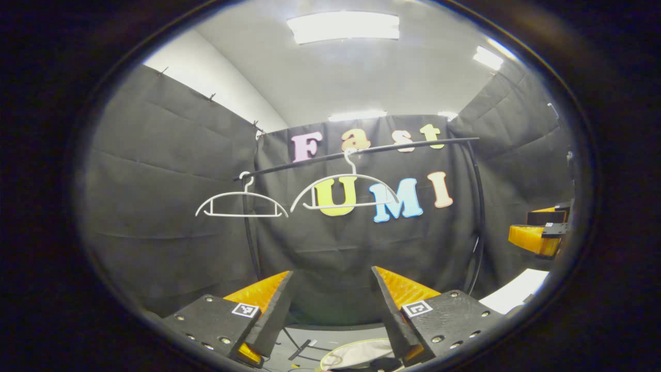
Q: Depth-wise, the point at (207, 261) or the black rail @ (360, 151): which comes first?
A: the black rail @ (360, 151)
Q: Camera-to-point at (311, 203) range? A rough figure will do. Say it as you would aloud.
A: one thousand one hundred eighty millimetres
Q: Quick one: depth of the point at (367, 254)? A rough figure will do. Say it as you would aloud.
A: nine hundred ninety-nine millimetres
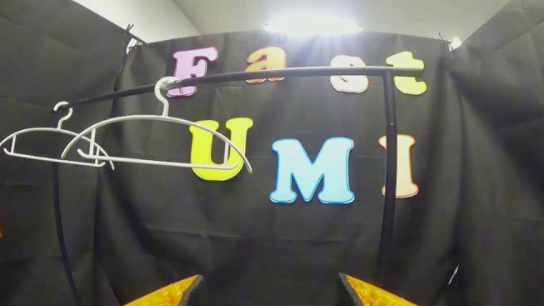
Q: Depth-wise, the point at (246, 233) or the rail @ (272, 74): which comes first?
A: the rail @ (272, 74)
Q: Camera-to-point at (254, 147) range? A rough figure will do. Say it as you would aloud.
A: one thousand one hundred fifty-four millimetres
Q: Quick one: depth of the point at (412, 23)? A rough figure will do. Say it as you would aloud.
A: two thousand one hundred seventy-five millimetres
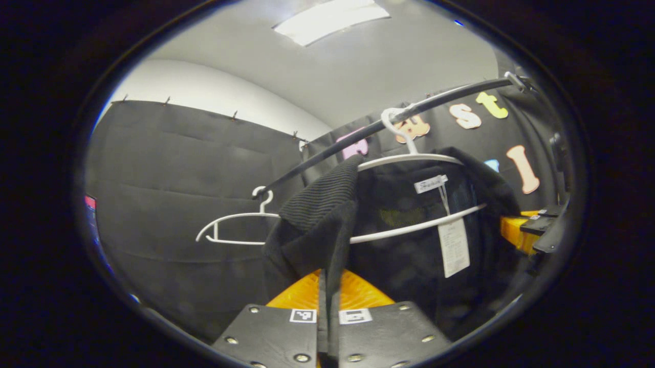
Q: Depth-wise, the point at (402, 135) or the black garment @ (409, 240): which comes first?
A: the black garment @ (409, 240)
Q: Camera-to-point at (249, 138) range? A rough figure will do. Say it as you would aloud.
A: one thousand eighty-one millimetres
Q: Quick one: depth of the point at (307, 101)? A rough figure will do. Say it as you would aloud.
A: two thousand seventy-one millimetres
